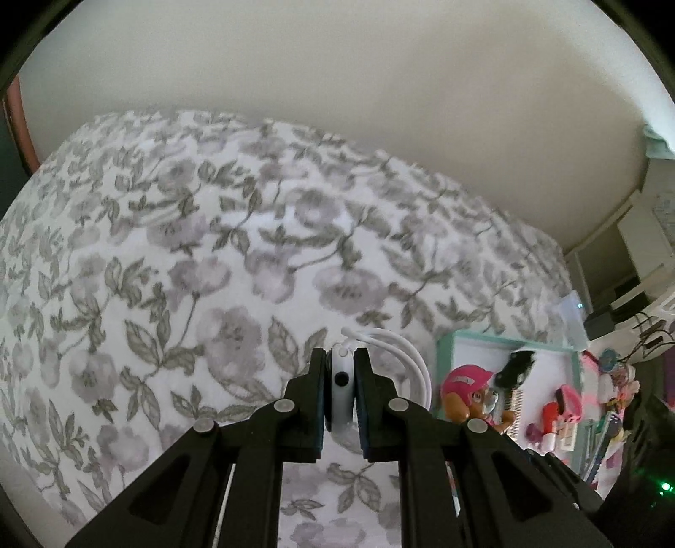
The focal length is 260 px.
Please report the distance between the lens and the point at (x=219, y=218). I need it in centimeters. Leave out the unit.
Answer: 26.5
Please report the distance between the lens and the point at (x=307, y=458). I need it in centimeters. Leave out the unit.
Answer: 6.5
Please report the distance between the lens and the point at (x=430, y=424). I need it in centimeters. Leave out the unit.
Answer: 6.6
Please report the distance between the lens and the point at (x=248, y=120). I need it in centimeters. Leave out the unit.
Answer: 37.5
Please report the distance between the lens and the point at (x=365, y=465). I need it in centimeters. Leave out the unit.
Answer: 19.4
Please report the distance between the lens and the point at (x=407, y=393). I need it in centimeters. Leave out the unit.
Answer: 23.3
